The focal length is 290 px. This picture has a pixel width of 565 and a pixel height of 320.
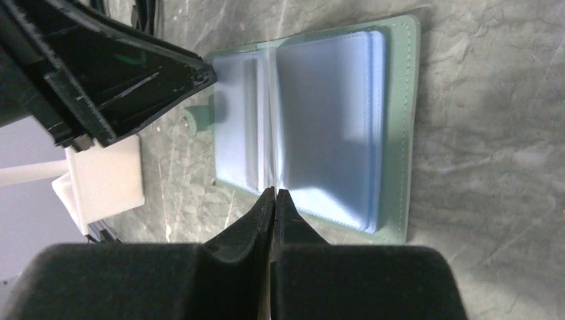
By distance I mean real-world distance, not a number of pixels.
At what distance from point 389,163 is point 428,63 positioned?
45mm

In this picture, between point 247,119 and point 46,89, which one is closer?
point 46,89

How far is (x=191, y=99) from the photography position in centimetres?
25.3

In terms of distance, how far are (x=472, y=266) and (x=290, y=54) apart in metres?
0.133

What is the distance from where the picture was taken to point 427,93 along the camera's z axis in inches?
4.73

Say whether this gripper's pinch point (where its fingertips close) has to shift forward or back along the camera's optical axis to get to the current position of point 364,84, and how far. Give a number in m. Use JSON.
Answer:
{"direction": "back", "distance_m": 0.021}

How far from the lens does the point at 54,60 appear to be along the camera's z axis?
0.140m

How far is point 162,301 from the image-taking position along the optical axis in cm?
2.9

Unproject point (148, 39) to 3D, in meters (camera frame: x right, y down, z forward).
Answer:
(-0.091, -0.079, 0.189)

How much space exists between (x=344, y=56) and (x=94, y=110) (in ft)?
0.447

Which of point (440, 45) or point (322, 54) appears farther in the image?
point (322, 54)

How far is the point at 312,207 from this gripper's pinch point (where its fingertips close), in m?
0.027

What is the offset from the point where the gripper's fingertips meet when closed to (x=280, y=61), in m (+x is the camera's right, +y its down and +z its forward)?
(0.001, -0.074, 0.015)

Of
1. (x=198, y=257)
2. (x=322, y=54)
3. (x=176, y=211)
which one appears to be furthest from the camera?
(x=176, y=211)

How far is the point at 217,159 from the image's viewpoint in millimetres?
231

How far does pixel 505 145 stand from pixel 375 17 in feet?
0.246

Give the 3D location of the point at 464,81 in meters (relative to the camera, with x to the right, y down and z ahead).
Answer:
(0.068, -0.030, 0.110)

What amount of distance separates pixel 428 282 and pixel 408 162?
0.105m

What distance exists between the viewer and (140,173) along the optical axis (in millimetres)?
379

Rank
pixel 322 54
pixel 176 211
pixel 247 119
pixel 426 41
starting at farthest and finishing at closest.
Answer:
1. pixel 176 211
2. pixel 247 119
3. pixel 322 54
4. pixel 426 41

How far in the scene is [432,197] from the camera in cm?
12.7

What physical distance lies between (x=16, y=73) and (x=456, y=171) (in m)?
0.203

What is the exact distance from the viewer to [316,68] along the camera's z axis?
0.145m

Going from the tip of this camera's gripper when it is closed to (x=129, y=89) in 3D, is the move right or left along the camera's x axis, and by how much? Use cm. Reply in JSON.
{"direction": "left", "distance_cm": 8.8}

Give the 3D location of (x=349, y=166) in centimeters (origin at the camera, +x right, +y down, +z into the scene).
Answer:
(3.0, 0.4, 14.2)

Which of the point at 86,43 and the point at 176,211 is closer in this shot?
the point at 86,43

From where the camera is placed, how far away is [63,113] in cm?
15.4
